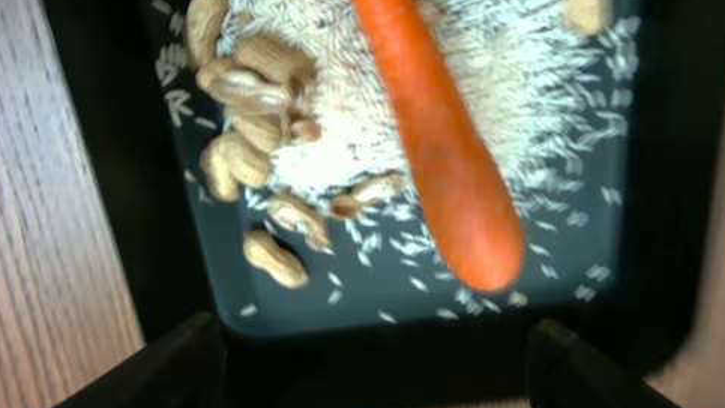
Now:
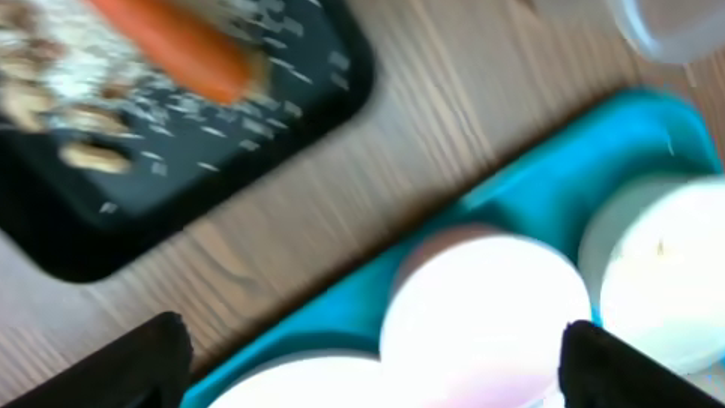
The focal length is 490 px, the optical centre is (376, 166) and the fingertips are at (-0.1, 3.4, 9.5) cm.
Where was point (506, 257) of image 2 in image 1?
out of view
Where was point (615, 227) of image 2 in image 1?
out of view
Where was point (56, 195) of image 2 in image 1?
[201, 275]
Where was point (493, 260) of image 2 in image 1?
out of view
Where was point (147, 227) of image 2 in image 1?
[280, 350]
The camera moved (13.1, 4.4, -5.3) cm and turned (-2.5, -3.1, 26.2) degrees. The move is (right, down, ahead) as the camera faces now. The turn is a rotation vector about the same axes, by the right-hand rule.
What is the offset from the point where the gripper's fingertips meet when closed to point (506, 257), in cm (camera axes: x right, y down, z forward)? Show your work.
Match in image 1: out of view, so can't triangulate
Depth by eye ~ 25.7 cm
Right of the camera = (x - centre x) * depth / focal length = (506 - 376) * 25.7 / 490 = 6.8 cm
Down from the camera = (y - centre y) * depth / focal length = (257 - 166) * 25.7 / 490 = 4.8 cm
Offset = (right, down, depth) - fingertips = (6.8, 4.8, 25.7) - (-0.1, 3.4, 9.5) = (6.9, 1.4, 16.2) cm
Between the fingers? no
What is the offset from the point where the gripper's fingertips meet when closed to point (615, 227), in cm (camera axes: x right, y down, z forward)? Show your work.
Match in image 1: out of view, so can't triangulate
Depth by eye ~ 28.1 cm
Right of the camera = (x - centre x) * depth / focal length = (615 - 376) * 28.1 / 490 = 13.7 cm
Down from the camera = (y - centre y) * depth / focal length = (227 - 166) * 28.1 / 490 = 3.5 cm
Offset = (right, down, depth) - fingertips = (13.7, 3.5, 28.1) - (-0.1, 3.4, 9.5) = (13.8, 0.1, 18.6) cm
Between the fingers? no
